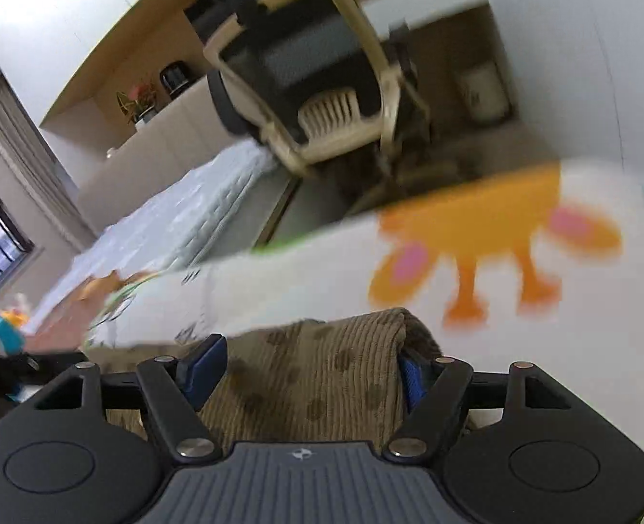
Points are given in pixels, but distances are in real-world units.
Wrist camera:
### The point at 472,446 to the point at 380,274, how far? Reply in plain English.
Roughly 19.2 cm in a straight line.

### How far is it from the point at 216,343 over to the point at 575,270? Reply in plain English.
Estimated: 18.5 cm.

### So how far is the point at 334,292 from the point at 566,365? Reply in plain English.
approx 16.1 cm

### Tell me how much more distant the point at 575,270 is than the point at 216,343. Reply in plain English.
The point at 575,270 sits 4.8 cm further back.

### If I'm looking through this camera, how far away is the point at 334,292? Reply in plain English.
Approximately 25.6 cm.

